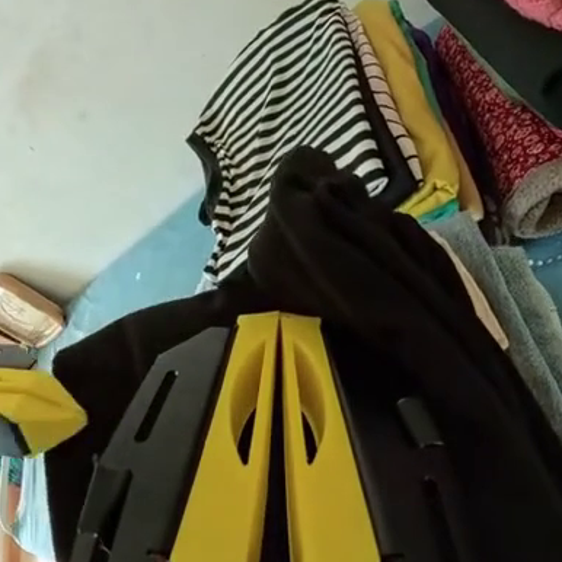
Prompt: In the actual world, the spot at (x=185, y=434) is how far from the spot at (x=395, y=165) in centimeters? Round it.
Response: 37 cm

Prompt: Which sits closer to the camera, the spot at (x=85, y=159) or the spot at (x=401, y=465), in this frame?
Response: the spot at (x=401, y=465)

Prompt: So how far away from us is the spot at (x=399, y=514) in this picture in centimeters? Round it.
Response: 6 cm

